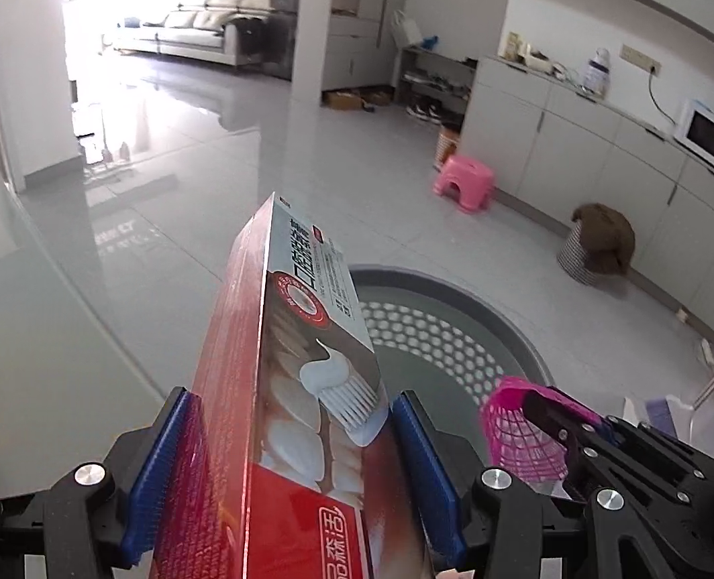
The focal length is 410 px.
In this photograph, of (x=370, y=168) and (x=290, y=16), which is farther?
(x=290, y=16)

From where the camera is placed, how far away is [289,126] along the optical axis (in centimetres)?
278.9

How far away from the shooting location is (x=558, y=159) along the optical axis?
6.616 ft

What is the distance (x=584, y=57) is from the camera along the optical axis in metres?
1.850

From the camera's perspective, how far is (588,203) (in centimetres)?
192.4

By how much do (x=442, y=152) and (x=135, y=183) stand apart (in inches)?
75.12

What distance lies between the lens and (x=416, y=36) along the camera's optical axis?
337.8cm

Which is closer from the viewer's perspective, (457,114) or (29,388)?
(29,388)

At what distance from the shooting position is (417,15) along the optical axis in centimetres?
341.3

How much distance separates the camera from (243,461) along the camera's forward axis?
72mm

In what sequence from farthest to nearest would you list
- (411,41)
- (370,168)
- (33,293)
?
(411,41) → (370,168) → (33,293)

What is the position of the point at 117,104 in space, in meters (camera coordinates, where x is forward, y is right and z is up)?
(2.854, -2.010, 1.628)

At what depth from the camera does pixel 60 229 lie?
4.827 feet

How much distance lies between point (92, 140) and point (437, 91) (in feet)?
9.896

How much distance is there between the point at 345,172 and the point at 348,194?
0.963 ft

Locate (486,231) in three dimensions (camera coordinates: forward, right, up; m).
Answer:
(2.065, 0.678, 0.298)

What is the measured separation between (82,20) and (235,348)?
22.561 feet

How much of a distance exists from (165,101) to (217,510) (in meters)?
3.719

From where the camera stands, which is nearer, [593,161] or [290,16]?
[593,161]

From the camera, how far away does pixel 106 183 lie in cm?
181.3

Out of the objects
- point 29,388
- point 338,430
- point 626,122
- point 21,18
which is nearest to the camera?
point 338,430

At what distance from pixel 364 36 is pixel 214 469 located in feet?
13.143

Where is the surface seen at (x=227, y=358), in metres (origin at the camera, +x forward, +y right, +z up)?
(0.103, -0.034, -0.018)
